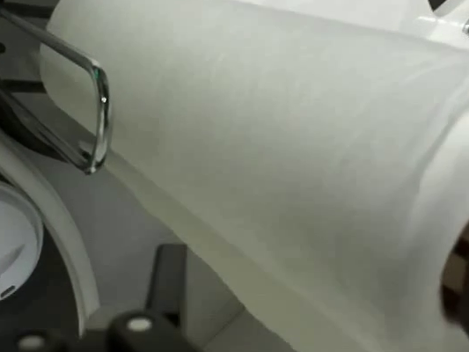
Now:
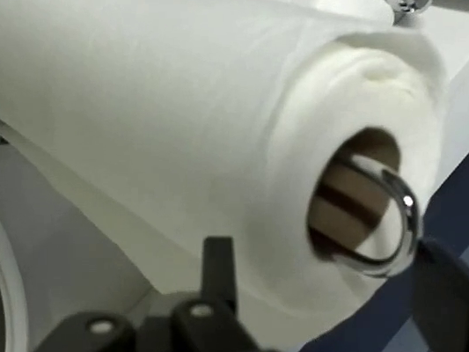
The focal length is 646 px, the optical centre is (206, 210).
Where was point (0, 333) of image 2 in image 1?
out of view
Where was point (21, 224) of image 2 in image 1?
[104, 252]
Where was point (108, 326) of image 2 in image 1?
on the gripper
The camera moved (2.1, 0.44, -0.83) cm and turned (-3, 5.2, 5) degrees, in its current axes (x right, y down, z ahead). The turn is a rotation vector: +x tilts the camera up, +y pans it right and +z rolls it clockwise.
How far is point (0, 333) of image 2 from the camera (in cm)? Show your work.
Same point in image 1: out of view, so can't triangulate
Depth by eye ≈ 49.8 cm
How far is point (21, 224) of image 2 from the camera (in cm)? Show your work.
Same point in image 1: (104, 252)
Lens distortion: small
Corrected for the turn = (104, 252) rotated by (3, -5.2, -5) degrees = (46, 230)
Shift in x = 46 - 21 = 25 px
Pixels from centre = 46 - 206 = -160 px
Depth = (focal length × move right - pixels from centre × move ahead) / shift = (646 × 2.1 - (-160) × (-0.83)) / 25 = (1356.6 - 132.8) / 25 = 1223.8 / 25 = 49.0 cm
